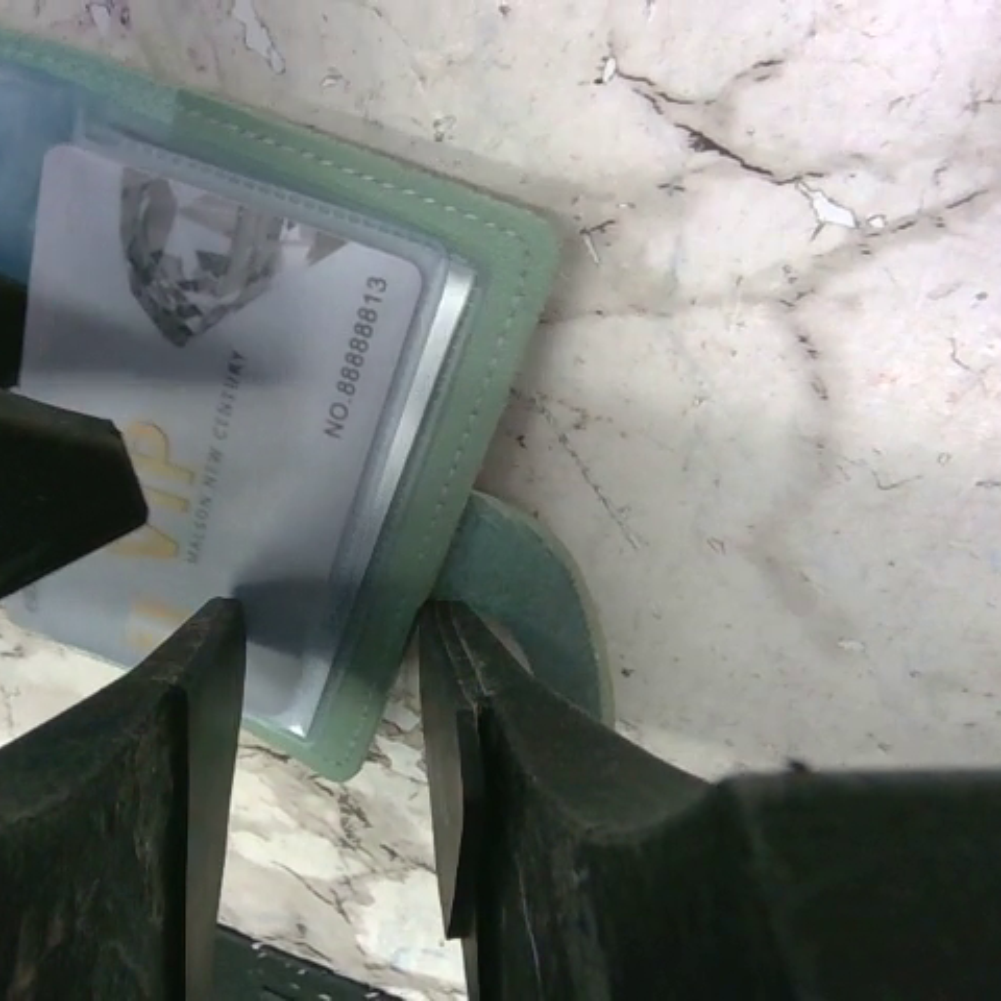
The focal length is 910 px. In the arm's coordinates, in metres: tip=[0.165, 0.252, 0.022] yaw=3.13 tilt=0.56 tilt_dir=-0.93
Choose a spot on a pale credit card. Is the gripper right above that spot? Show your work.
Pale credit card: pixel (217, 318)
Going straight down, the gripper lands at: (334, 618)
Error right in the picture ≈ -0.014 m
Error up in the picture ≈ 0.050 m
Picture right, in the arm's axes = (cos(yaw), sin(yaw)) = (cos(3.13), sin(3.13)) = (-1.000, 0.012)
Picture up, in the arm's axes = (-sin(yaw), cos(yaw)) = (-0.012, -1.000)
Move = error right × picture right + error up × picture up = -0.014 × (-1.000, 0.012) + 0.050 × (-0.012, -1.000) = (0.013, -0.050) m
Goal = tip + move = (0.165, 0.252) + (0.013, -0.050) = (0.178, 0.202) m
Length of the move = √(0.013² + (-0.050)²) = 0.052 m
Lined up (within 0.02 m)? 0.052 ≥ 0.02, so no
